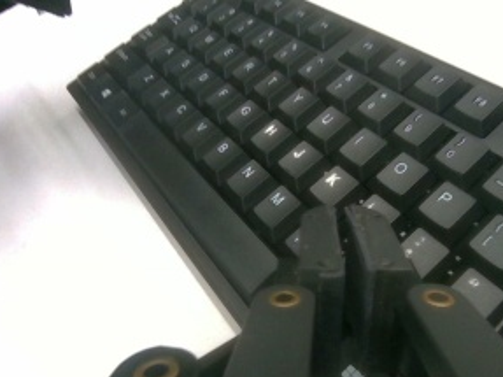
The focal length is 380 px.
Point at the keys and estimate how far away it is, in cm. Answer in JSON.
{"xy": [333, 184], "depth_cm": 13.5}
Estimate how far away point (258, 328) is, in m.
0.060
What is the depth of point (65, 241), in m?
0.178
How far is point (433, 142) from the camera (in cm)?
13.5
